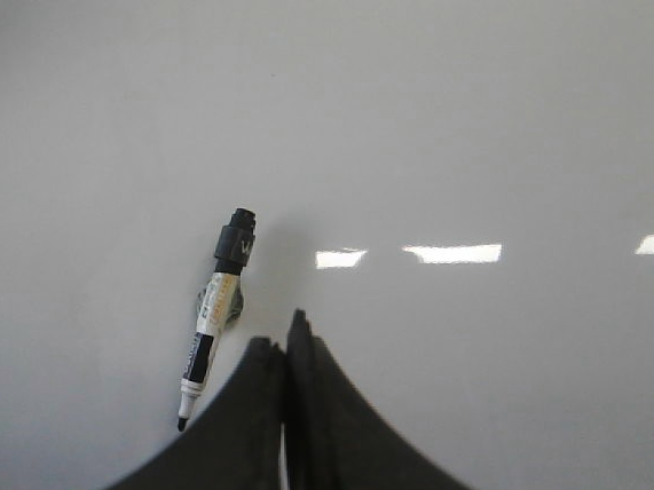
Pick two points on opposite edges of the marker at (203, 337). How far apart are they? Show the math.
True size ~ 13.6 cm
Edge pixels: (178, 413), (246, 210)
Size in the image = sqrt((246 - 178)**2 + (413 - 210)**2) = 214 px
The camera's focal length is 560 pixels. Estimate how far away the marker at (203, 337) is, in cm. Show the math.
Distance from the camera = focal length * true size / size in the image = 560 * 13.6 / 214 = 35.6 cm
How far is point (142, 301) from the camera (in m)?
0.366
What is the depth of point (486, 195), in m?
0.376
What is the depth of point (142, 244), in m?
0.370
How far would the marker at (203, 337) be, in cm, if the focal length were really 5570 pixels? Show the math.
Distance from the camera = focal length * true size / size in the image = 5570 * 13.6 / 214 = 354.0 cm
